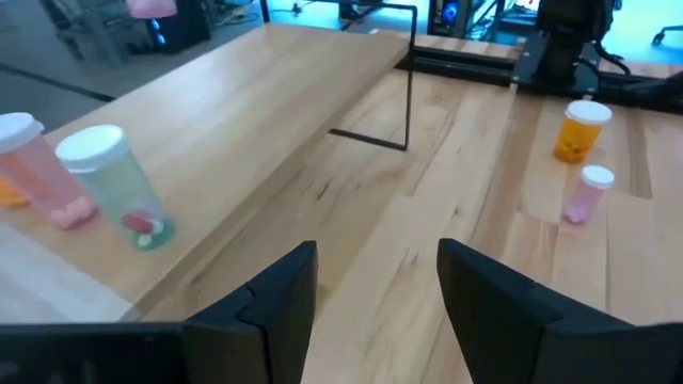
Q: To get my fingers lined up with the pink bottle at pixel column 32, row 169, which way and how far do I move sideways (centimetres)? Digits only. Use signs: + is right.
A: -16.5
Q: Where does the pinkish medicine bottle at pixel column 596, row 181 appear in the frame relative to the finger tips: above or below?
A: Above.
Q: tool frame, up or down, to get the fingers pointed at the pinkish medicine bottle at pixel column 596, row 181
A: down
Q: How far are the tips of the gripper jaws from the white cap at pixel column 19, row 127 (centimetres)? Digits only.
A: 17.6
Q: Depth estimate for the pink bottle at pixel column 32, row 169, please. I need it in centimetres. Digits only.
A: 16.9
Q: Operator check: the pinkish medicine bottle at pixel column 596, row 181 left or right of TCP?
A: right
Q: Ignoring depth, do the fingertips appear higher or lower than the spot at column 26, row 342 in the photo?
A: Higher.
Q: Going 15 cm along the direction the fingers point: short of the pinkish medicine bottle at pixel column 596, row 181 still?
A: Yes.
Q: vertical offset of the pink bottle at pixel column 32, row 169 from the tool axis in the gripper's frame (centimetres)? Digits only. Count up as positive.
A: +1.0
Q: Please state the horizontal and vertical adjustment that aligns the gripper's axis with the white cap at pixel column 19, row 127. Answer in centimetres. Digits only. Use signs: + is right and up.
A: (-16.2, +3.1)
